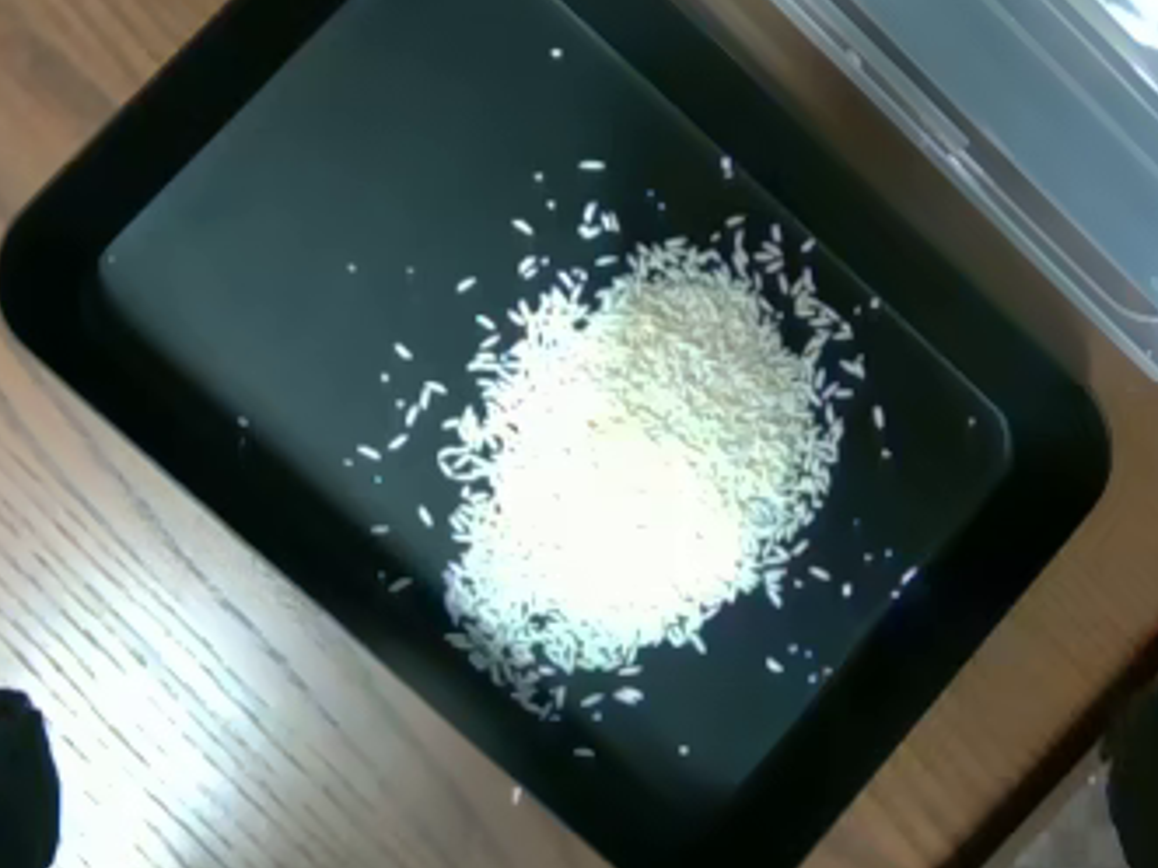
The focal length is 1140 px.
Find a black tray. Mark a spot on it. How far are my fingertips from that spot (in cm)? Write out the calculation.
Where the fingertips would meet: at (563, 747), depth ≈ 9.5 cm
Black tray: at (222, 204), depth ≈ 33.9 cm
Ahead = object depth − fingertip depth = 33.9 − 9.5 = 24.4 cm
Right of the fingertips ≈ -10.4 cm
Down from the fingertips ≈ -7.6 cm
Total distance = √(ahead² + right² + down²) = √(24.4² + (-10.4)² + (-7.6)²) = 27.6 cm
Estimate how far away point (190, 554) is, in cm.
33.5
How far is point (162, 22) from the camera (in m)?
0.342
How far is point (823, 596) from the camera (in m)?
0.352
